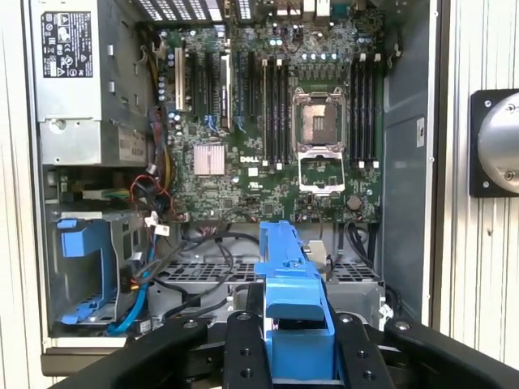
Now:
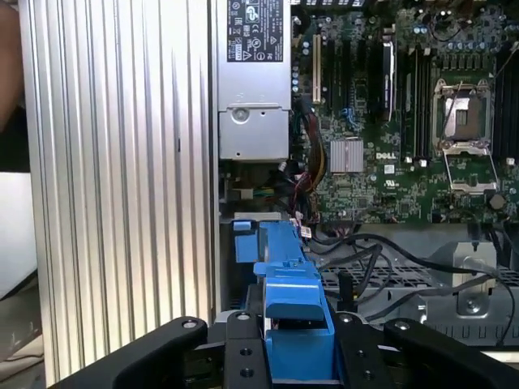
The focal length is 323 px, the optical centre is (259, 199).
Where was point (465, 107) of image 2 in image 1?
[322, 113]
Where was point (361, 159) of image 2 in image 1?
[222, 162]
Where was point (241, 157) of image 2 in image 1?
[61, 163]
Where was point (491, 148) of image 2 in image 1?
[348, 152]
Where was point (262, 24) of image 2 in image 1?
[73, 44]
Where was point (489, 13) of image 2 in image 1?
[341, 26]
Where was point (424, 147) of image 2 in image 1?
[285, 151]
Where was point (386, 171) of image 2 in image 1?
[250, 174]
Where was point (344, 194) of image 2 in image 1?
[211, 195]
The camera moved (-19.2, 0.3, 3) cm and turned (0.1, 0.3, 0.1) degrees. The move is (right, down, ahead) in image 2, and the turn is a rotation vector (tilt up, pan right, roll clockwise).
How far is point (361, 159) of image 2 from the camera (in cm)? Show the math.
Match in image 1: (222, 162)
Lens distortion: small
With the camera's turn undone = (222, 162) rotated by (-0.1, -0.3, -0.1) degrees = (220, 163)
Shift in x = 220 - 361 = -141 px
Pixels from centre = 220 - 259 = -39 px
Depth = (focal length * move right - pixels from centre * move ahead) / shift = (323 * (-19.2) - (-39) * 3) / (-141) = (-6201.6 - (-117)) / (-141) = -6084.6 / (-141) = 43.2 cm
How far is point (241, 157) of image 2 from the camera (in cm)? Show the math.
Match in image 1: (61, 163)
Lens distortion: small
With the camera's turn undone = (61, 163) rotated by (-0.1, -0.3, -0.1) degrees = (59, 164)
Shift in x = 59 - 241 = -182 px
Pixels from centre = 59 - 259 = -200 px
Depth = (focal length * move right - pixels from centre * move ahead) / shift = (323 * (-19.2) - (-200) * 3) / (-182) = (-6201.6 - (-600)) / (-182) = -5601.6 / (-182) = 30.8 cm
